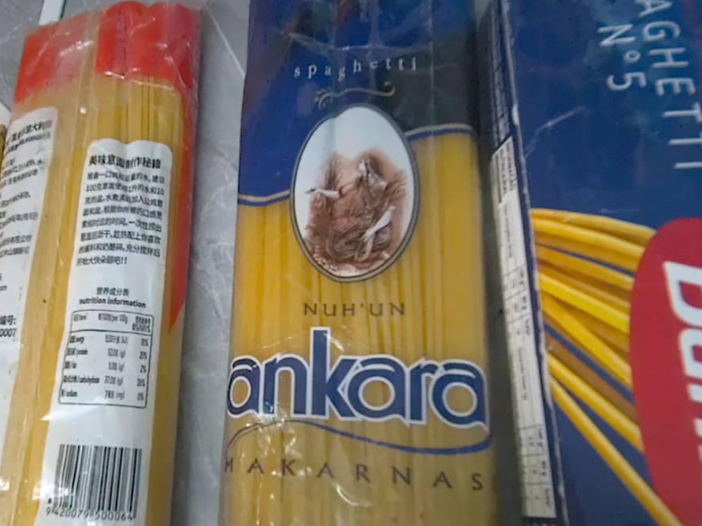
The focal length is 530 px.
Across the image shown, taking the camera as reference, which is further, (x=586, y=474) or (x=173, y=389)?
(x=173, y=389)

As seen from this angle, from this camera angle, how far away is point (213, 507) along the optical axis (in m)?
0.168

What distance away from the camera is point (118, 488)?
146 millimetres

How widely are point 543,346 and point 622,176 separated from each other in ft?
0.146

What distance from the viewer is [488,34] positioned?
198mm

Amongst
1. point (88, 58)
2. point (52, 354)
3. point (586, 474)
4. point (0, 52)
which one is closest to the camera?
point (586, 474)

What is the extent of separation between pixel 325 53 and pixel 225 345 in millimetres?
101

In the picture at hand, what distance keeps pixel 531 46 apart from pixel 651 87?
0.108 feet

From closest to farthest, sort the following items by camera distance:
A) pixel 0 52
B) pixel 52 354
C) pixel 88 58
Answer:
pixel 52 354 < pixel 88 58 < pixel 0 52

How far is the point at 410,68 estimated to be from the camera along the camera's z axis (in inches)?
7.49

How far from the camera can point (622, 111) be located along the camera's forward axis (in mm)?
165

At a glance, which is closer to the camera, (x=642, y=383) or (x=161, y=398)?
(x=642, y=383)

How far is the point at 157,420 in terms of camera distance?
0.161 metres

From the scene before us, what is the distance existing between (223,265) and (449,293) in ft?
0.284

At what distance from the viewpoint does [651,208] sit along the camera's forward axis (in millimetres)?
152

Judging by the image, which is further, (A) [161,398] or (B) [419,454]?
(A) [161,398]

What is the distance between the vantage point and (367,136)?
0.179 m

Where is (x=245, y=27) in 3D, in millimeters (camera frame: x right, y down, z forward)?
(-49, -96, 244)

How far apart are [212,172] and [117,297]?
7.1 cm

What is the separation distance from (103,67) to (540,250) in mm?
170

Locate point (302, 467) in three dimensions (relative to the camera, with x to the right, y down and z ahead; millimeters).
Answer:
(-14, 52, 141)

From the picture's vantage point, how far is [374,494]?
0.138 metres

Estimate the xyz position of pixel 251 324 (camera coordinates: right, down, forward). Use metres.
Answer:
(-0.031, 0.018, 0.161)
